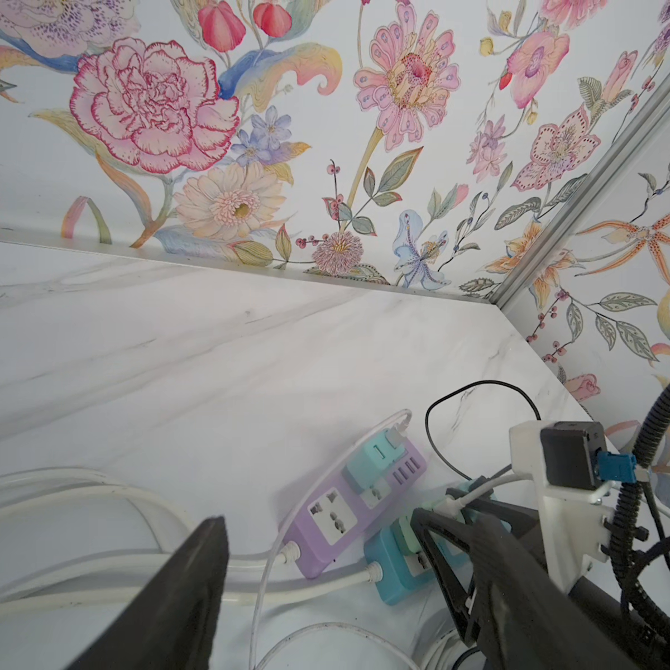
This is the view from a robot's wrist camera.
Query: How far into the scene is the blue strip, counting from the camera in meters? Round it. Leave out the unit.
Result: 0.30
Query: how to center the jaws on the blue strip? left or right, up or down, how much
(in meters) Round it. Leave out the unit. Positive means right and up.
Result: [0.03, -0.21]
